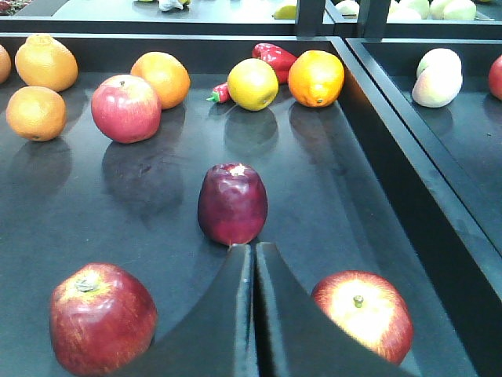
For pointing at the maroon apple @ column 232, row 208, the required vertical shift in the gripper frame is down.
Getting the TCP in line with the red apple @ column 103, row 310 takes 0.100 m left and 0.113 m down.
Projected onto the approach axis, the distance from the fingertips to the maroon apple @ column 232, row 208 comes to 0.239 m.
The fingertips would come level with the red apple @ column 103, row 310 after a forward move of 0.118 m.
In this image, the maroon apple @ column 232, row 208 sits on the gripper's left.
